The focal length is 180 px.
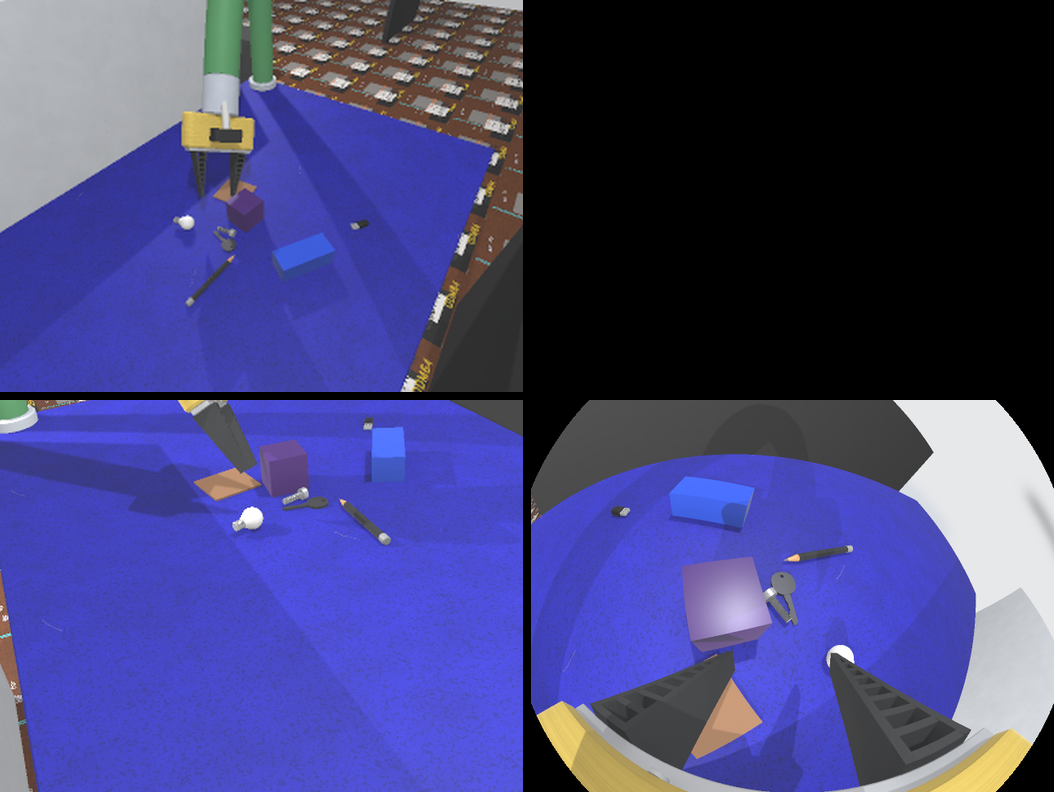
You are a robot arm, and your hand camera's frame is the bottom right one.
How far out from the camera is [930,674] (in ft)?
0.723

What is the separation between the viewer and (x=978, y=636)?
511 millimetres

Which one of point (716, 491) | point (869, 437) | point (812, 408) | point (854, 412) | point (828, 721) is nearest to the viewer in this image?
point (828, 721)

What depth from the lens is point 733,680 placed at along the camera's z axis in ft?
0.430

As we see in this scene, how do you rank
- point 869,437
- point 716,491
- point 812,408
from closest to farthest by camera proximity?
point 716,491 → point 812,408 → point 869,437

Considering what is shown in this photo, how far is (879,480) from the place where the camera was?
2.596 feet

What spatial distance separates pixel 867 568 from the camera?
0.850 ft

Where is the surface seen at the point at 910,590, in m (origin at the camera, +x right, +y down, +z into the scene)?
(0.227, -0.012, 0.288)

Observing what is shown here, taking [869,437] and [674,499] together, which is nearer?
[674,499]

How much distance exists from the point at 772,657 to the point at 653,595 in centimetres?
13.0

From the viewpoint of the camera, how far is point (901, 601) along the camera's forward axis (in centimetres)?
26.1

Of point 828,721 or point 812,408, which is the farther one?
point 812,408

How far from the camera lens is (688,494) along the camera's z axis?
0.500ft

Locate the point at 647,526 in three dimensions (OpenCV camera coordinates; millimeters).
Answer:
(-182, -87, 154)

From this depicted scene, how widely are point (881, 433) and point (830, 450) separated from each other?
28.0 cm

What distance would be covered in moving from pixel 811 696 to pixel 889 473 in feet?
3.805

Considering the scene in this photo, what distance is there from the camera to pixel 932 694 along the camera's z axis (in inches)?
8.04

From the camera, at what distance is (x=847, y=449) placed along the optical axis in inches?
20.78

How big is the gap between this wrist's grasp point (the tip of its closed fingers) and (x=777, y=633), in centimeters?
5.8

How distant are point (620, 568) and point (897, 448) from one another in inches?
44.15

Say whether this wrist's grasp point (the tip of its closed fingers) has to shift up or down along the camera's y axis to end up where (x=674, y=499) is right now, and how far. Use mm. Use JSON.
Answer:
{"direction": "up", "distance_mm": 157}

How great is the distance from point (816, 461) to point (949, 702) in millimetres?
864

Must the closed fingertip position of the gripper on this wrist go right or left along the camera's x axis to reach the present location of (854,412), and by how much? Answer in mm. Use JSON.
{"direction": "right", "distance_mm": 228}

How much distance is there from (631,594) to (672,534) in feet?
0.279

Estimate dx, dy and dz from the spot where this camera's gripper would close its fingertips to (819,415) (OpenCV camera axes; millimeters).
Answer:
(94, -632, 247)

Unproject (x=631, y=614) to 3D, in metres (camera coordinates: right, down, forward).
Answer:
(-0.151, 0.017, 0.115)
